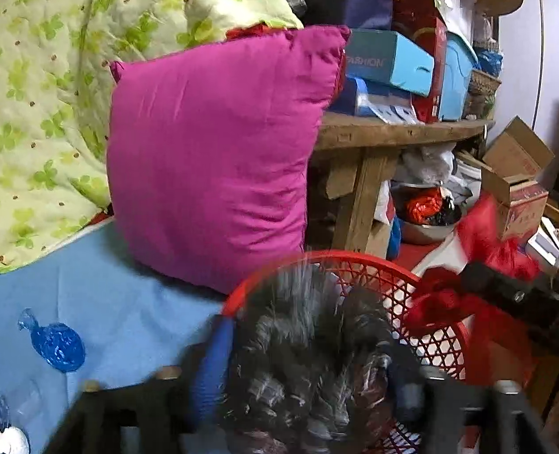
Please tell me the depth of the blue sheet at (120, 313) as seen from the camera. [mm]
It's 366 mm away.

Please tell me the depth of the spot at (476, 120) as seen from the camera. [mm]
It's 1160 mm away.

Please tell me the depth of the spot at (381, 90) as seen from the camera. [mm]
It's 482 mm away.

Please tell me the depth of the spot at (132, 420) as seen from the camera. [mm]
It's 61 mm away.

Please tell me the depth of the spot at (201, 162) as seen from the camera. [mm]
It's 285 mm away.

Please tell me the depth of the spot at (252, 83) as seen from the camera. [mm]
It's 249 mm away.

